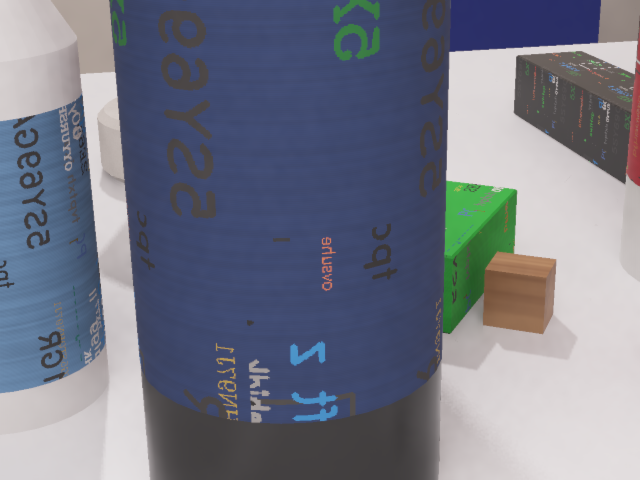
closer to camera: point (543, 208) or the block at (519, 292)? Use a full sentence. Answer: When point (543, 208) and the block at (519, 292) are compared by distance to the camera, the closer is the block at (519, 292).
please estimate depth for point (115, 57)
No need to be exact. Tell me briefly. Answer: The distance from the camera to point (115, 57) is 28 centimetres.
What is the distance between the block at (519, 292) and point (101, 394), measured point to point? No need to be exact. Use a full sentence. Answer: The distance of the block at (519, 292) from point (101, 394) is about 16 centimetres.
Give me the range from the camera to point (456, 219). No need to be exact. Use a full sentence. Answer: From the viewpoint of this photo, point (456, 219) is 45 centimetres away.
